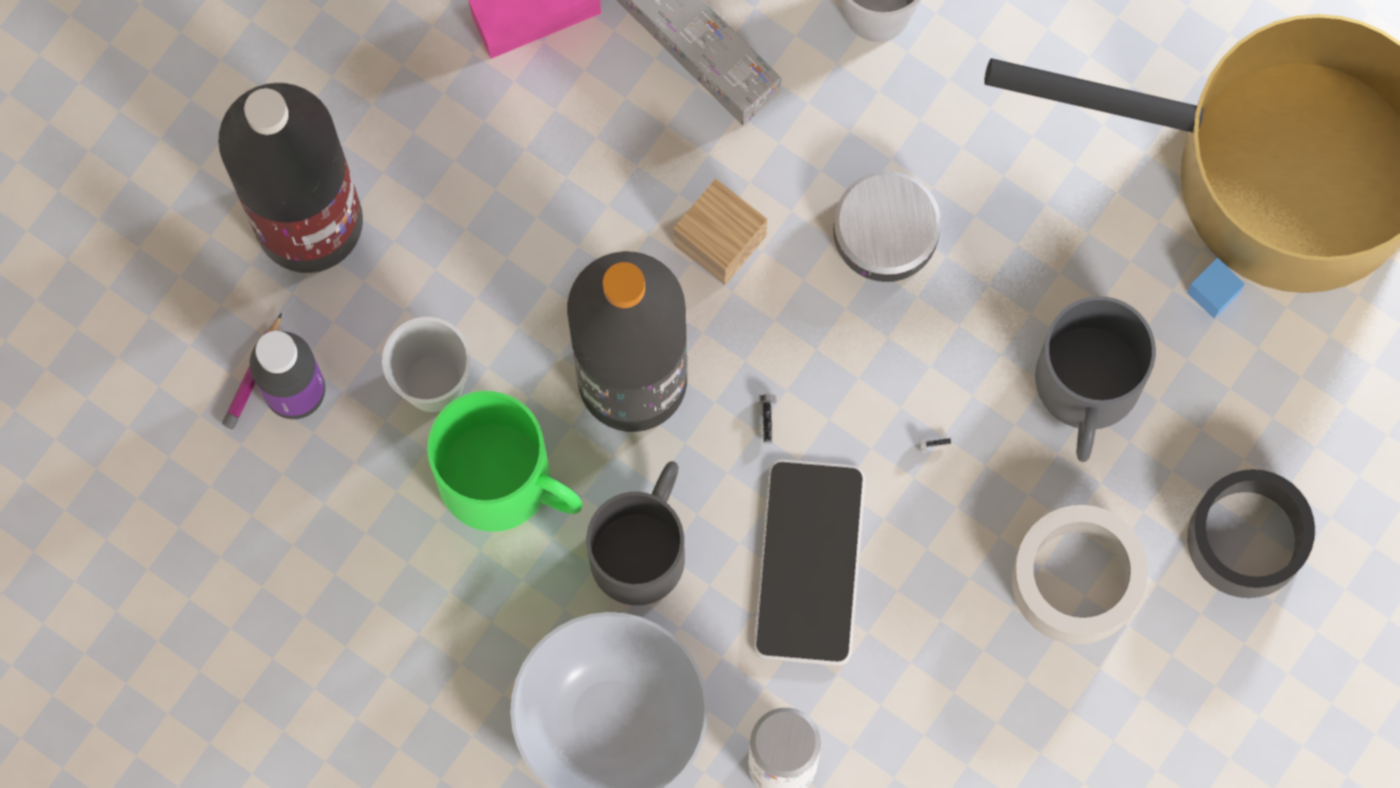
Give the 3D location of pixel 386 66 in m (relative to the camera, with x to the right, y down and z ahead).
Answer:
(-0.255, -0.266, 3.158)

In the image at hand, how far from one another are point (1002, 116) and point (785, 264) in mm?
215

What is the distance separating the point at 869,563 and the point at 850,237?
0.851ft

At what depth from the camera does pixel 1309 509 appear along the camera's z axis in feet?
9.932

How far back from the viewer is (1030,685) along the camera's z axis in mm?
3046

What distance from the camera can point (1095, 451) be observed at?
3.087 metres

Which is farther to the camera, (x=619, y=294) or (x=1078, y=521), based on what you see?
(x=1078, y=521)

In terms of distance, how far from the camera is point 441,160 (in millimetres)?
3141

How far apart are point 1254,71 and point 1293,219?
127 millimetres

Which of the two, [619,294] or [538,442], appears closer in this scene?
[619,294]

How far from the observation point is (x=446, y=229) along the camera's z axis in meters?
3.128

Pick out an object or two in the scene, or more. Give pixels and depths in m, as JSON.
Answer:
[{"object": "pot", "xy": [1277, 148], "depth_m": 3.137}, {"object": "cup", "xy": [427, 362], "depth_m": 3.100}]

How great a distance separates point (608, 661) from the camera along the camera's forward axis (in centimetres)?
304.2

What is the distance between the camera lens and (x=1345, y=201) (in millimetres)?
3127

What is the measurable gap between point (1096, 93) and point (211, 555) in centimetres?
78.4

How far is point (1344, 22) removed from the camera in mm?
3049

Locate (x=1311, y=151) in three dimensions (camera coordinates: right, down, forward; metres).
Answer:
(0.493, -0.196, 3.136)
